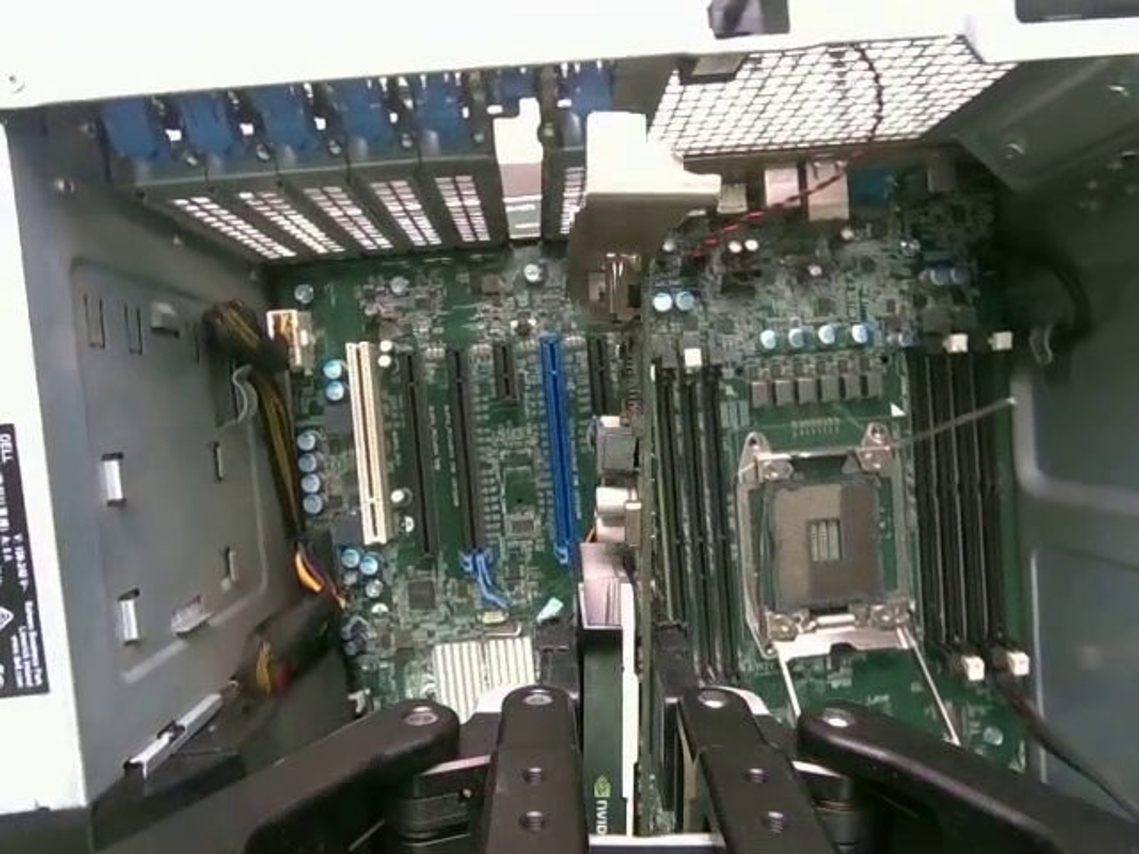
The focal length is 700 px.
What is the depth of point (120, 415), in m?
0.195
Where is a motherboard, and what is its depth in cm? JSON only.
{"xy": [812, 372], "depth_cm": 31.3}
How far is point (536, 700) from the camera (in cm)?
10.7
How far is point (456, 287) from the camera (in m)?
0.308
